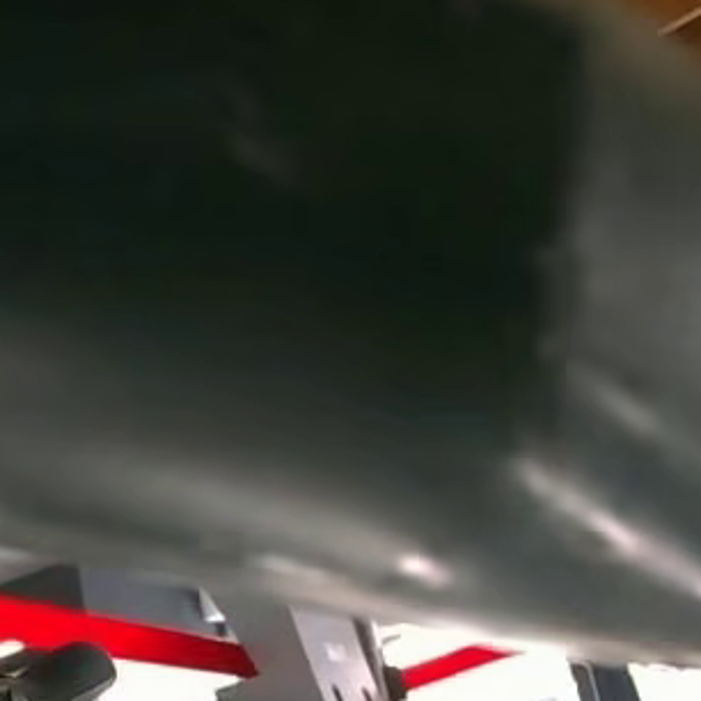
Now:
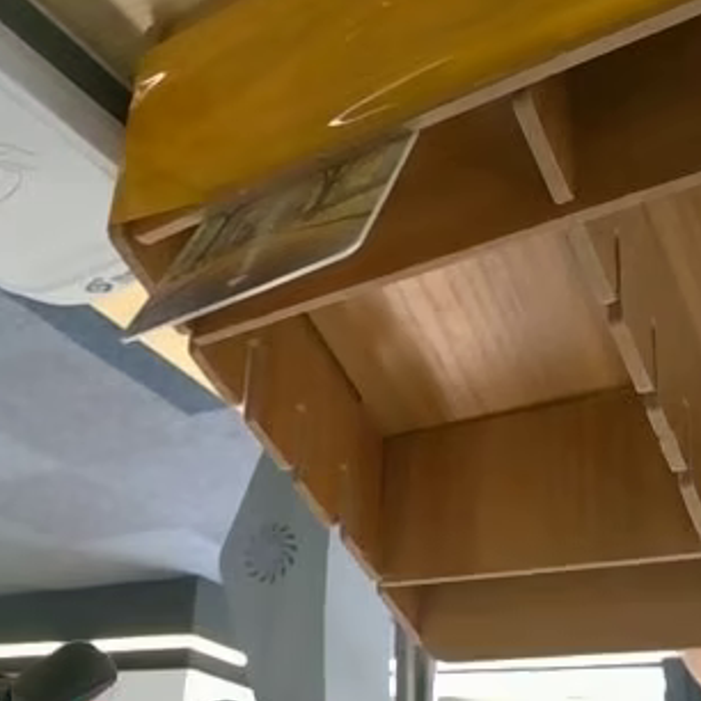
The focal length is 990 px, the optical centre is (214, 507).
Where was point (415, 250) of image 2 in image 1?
out of view
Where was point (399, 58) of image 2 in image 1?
out of view
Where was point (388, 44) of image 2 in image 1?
out of view
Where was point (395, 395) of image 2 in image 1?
out of view
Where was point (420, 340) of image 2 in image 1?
out of view
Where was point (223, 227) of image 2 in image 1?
out of view
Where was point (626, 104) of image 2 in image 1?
out of view
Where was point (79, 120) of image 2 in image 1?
out of view
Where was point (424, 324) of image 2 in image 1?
out of view
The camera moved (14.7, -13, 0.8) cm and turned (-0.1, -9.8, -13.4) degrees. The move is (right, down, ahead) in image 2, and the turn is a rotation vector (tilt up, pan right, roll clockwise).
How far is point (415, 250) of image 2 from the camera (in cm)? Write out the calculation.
In image 1: out of view, so can't triangulate
Estimated depth ~ 21.5 cm
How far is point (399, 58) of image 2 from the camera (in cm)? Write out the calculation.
In image 1: out of view, so can't triangulate
Estimated depth ~ 19.5 cm
